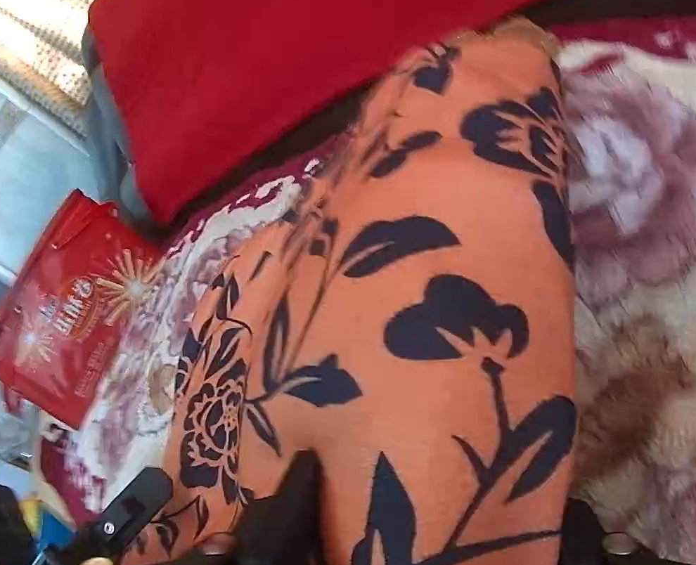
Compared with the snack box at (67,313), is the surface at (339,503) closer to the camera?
Yes.

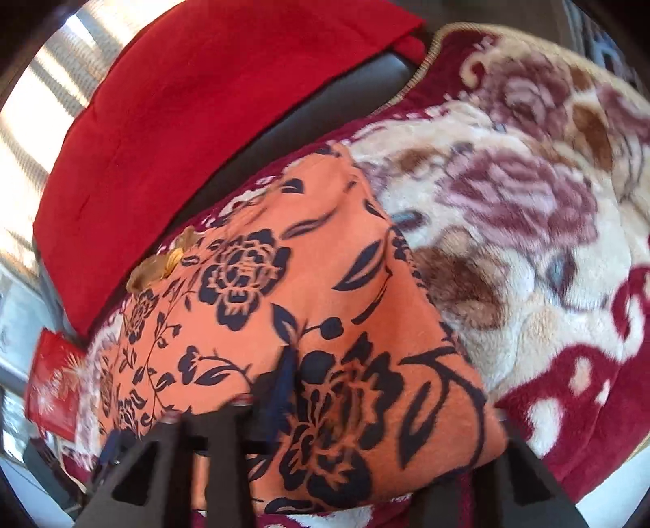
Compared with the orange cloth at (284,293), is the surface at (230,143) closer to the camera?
No.

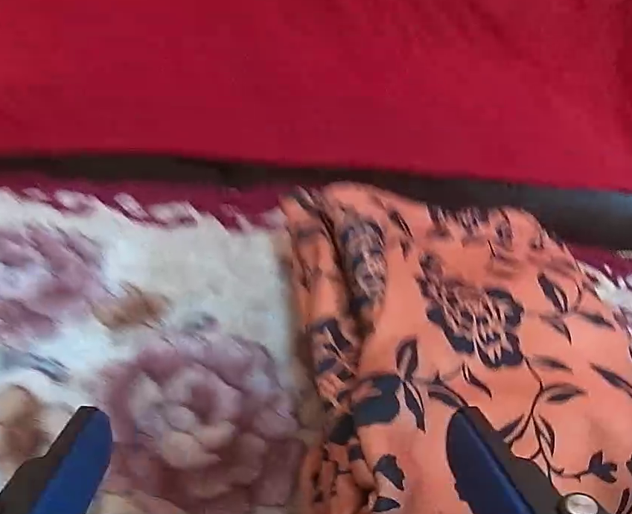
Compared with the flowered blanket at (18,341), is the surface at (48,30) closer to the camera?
No.

